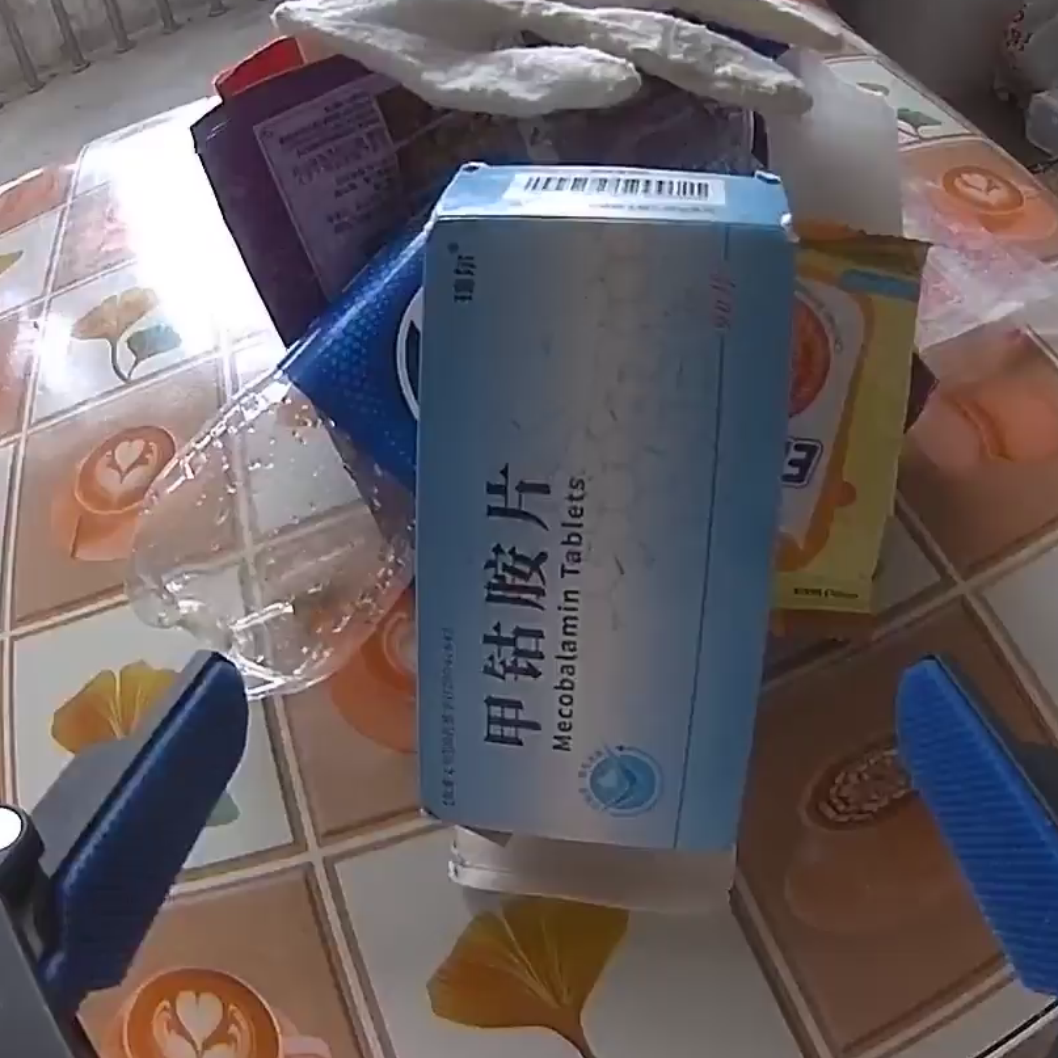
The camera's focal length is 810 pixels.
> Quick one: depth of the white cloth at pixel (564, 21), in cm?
~19.1cm
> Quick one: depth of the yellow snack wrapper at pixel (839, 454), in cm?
~20.4cm
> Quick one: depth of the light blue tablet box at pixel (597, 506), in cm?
~15.7cm
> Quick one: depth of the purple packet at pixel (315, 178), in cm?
~21.0cm
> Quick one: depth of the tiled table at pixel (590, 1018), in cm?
~15.3cm
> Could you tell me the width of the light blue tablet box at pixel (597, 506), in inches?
~2.8in
